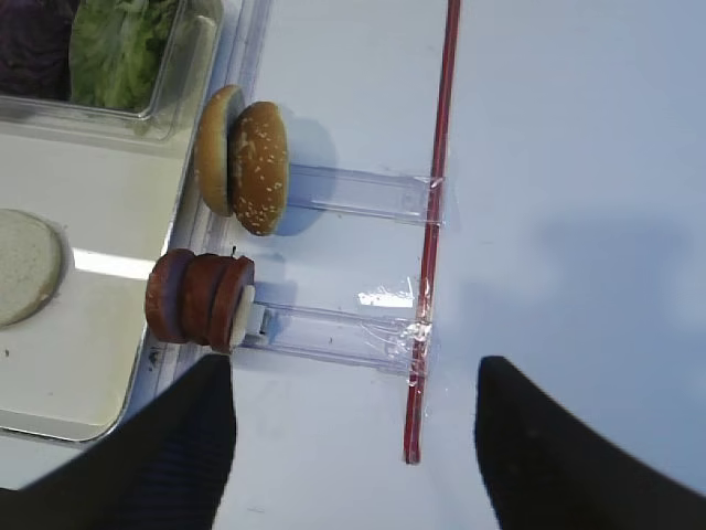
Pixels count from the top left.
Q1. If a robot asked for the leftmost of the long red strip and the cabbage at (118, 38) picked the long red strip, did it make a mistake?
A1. yes

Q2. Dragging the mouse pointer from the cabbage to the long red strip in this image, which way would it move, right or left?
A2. right

